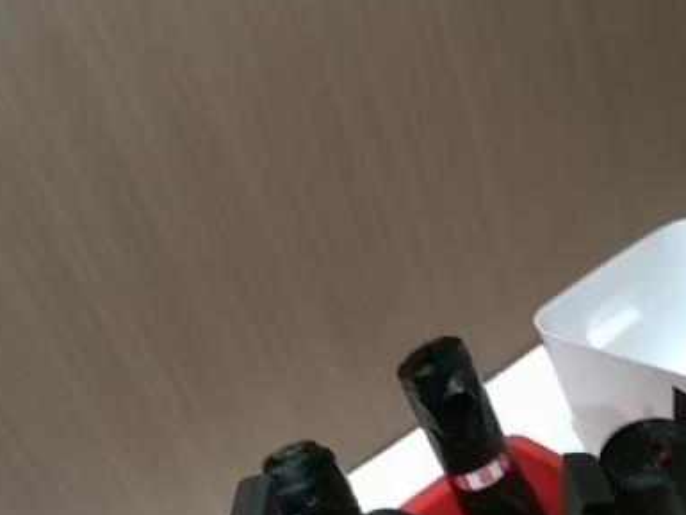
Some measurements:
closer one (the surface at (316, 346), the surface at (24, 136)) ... The surface at (24, 136).
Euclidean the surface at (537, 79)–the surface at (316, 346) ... 315 millimetres.
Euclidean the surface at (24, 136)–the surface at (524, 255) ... 433 millimetres.
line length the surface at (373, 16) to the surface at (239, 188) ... 173 millimetres.
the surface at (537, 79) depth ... 635 millimetres.
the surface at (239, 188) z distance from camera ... 531 millimetres.
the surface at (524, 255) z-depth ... 662 millimetres.
